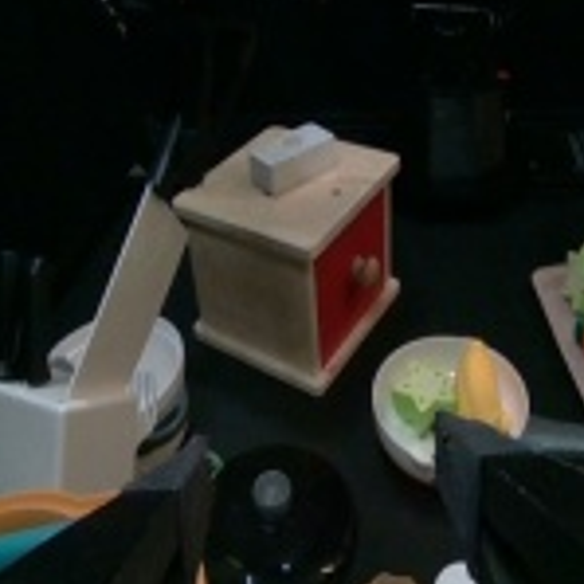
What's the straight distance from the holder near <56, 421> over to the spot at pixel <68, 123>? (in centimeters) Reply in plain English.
Straight line: 42.0 centimetres.

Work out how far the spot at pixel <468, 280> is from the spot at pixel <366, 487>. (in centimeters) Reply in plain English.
Just about 20.9 centimetres.

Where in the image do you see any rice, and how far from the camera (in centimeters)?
I can't tell, because I don't see any rice.

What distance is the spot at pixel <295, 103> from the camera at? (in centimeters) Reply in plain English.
Approximately 81.0 centimetres.

